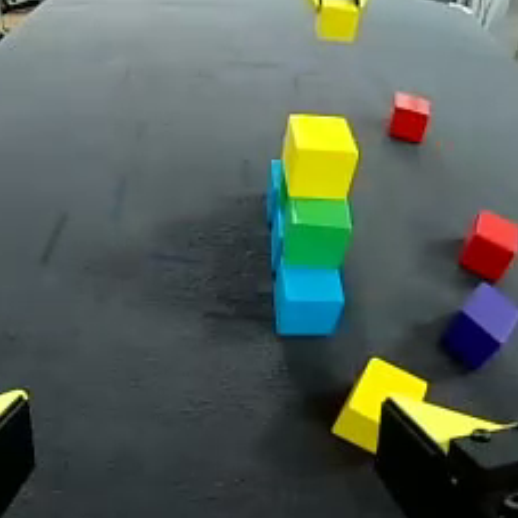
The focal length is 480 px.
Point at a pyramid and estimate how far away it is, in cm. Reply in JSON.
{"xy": [311, 224], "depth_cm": 22.4}
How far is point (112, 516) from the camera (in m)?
0.18
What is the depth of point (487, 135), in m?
0.40
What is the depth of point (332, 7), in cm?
35.2
